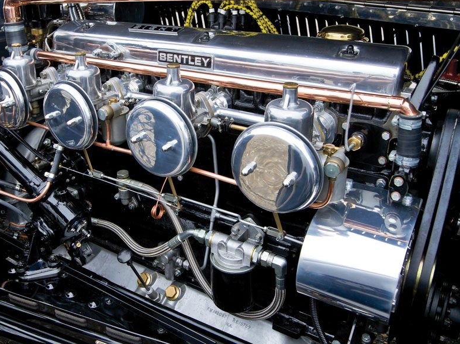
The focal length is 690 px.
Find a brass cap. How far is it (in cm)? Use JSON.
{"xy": [342, 33], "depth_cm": 135.6}
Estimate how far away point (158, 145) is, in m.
1.300
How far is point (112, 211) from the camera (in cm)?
164.7
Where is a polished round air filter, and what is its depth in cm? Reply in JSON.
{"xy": [277, 168], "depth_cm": 116.1}
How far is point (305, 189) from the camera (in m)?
1.143
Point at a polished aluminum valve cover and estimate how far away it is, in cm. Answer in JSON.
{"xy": [243, 54], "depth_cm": 135.4}
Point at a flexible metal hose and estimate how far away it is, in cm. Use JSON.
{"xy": [131, 240], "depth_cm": 153.5}
